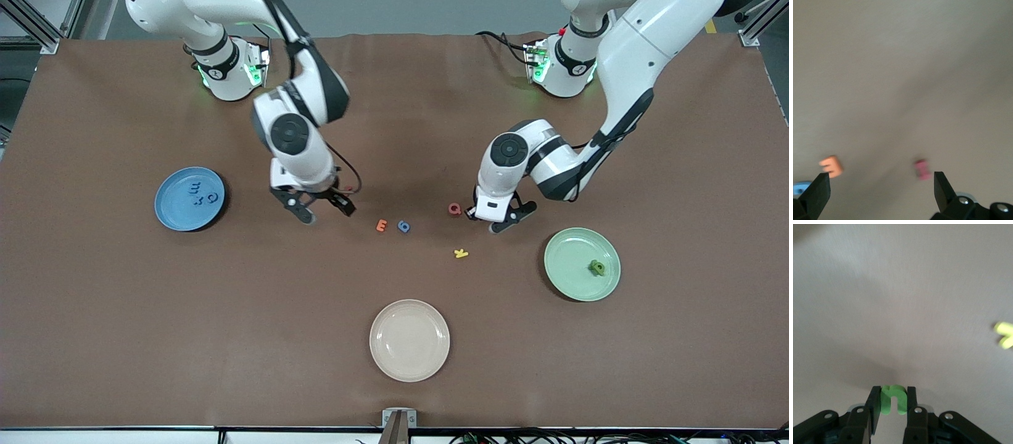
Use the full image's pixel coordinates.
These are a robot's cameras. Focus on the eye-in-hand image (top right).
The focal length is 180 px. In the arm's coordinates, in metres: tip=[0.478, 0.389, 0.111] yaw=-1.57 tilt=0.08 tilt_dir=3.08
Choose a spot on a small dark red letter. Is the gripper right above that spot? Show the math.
Small dark red letter: at (922, 169)
Where the gripper would land: (886, 135)
Offset right in the picture ≈ 0.057 m
Offset up in the picture ≈ -0.055 m
Picture right, in the arm's axes = (cos(yaw), sin(yaw)) = (cos(-1.57), sin(-1.57)) = (0.001, -1.000)
Picture up, in the arm's axes = (-sin(yaw), cos(yaw)) = (1.000, 0.001)
Move = offset right × picture right + offset up × picture up = 0.057 × (0.001, -1.000) + (-0.055) × (1.000, 0.001) = (-0.055, -0.057) m
New position = tip + move = (0.478, 0.389) + (-0.055, -0.057) = (0.423, 0.332) m
Length of the move = √((-0.055)² + (-0.057)²) = 0.079 m
Lined up (within 0.02 m)? 0.079 ≥ 0.02, so no
